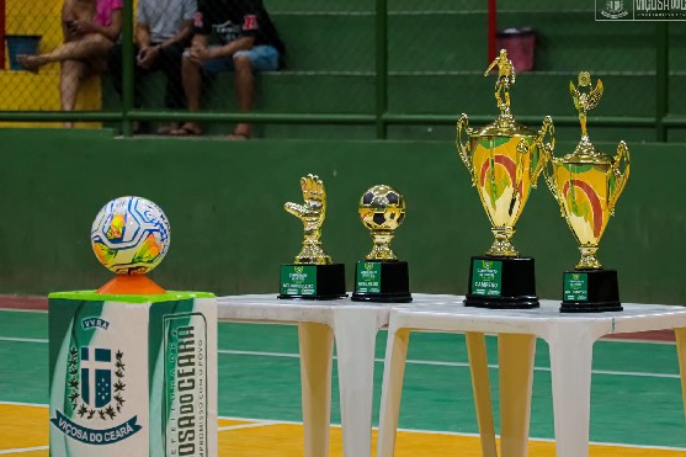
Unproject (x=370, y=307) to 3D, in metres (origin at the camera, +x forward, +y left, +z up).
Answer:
(7.91, -0.08, -0.24)

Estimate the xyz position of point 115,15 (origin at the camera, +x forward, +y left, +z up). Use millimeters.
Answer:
(18836, 1682, 1573)

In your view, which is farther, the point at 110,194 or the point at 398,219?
the point at 110,194

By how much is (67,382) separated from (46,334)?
29.9ft

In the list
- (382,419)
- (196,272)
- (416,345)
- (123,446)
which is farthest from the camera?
(196,272)

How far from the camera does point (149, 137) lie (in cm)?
1798

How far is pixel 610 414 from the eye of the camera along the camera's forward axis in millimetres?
11440

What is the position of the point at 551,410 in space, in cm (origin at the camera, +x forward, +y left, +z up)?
(1158, -95, -83)

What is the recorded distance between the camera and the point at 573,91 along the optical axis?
8.21m

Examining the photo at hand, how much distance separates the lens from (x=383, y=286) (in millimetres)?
8227

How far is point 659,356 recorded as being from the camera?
14.3 metres

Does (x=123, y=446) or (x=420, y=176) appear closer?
(x=123, y=446)

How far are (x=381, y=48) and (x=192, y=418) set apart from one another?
1074 cm

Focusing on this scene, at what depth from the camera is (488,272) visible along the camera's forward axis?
310 inches

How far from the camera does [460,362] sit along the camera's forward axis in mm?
13923

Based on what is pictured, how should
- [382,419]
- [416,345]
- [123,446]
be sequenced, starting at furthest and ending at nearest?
[416,345]
[382,419]
[123,446]

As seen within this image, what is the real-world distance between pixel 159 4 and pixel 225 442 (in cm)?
874

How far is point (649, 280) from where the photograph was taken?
15.7 meters

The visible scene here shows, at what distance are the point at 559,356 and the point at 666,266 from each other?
8.44 metres

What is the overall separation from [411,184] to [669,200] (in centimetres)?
188

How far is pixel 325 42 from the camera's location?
1952 centimetres

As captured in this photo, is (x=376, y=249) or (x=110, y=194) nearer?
(x=376, y=249)

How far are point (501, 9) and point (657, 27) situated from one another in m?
3.65
